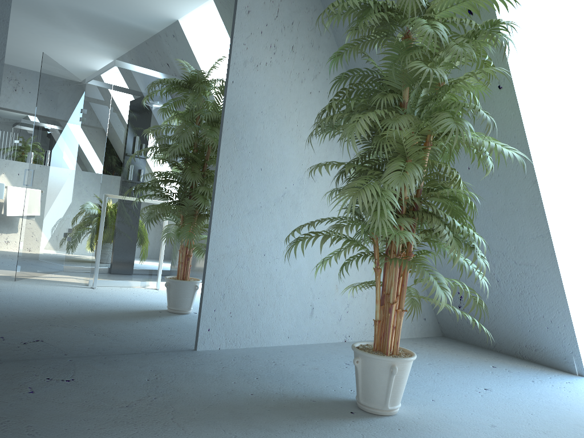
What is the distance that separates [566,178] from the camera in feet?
9.78

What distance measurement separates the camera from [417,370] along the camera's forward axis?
9.72ft

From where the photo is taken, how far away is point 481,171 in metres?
3.03

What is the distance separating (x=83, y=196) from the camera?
2.46 meters

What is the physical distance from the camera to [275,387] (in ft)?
7.75

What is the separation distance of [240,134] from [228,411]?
1.57 metres

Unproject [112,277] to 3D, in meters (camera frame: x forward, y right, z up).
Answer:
(2.56, -0.91, -0.30)

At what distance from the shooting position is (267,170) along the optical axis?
307cm

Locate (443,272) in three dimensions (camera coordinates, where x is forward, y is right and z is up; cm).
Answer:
(376, 113, -40)

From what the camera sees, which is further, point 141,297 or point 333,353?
point 333,353

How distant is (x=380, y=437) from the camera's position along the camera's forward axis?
6.30ft

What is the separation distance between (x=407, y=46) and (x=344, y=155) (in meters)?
1.38

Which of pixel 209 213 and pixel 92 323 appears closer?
pixel 92 323

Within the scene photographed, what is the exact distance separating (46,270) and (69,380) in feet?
1.80

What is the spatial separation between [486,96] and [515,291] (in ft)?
4.46

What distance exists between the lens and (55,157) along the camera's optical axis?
93.6 inches

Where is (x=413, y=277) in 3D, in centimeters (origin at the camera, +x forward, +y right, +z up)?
(392, 94, -45)

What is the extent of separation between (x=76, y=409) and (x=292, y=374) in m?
1.09

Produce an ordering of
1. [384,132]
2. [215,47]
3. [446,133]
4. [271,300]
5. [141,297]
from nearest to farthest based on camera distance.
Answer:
[384,132], [446,133], [141,297], [215,47], [271,300]

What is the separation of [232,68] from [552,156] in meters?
1.88

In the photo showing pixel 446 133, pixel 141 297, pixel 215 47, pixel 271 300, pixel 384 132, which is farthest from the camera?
pixel 271 300

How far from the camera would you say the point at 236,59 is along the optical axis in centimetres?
290

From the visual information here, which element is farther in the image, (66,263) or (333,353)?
(333,353)
